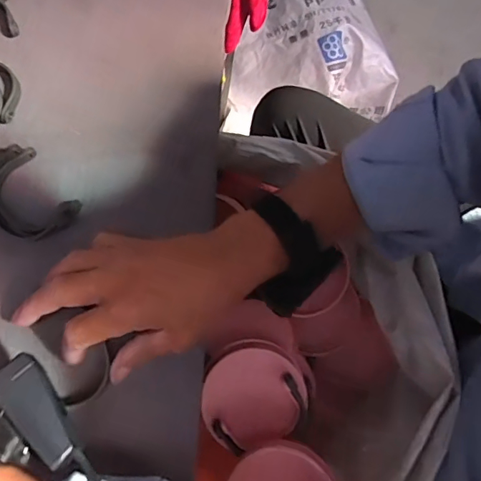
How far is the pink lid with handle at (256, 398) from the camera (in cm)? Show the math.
Endpoints: (251, 343), (251, 452)
Actual span ≈ 9.6 cm
Span in pixels = 452 - 343 = 109 px
Focal length ≈ 490 px
Distance = focal length * actual span / span in pixels = 490 * 9.6 / 109 = 43.2 cm
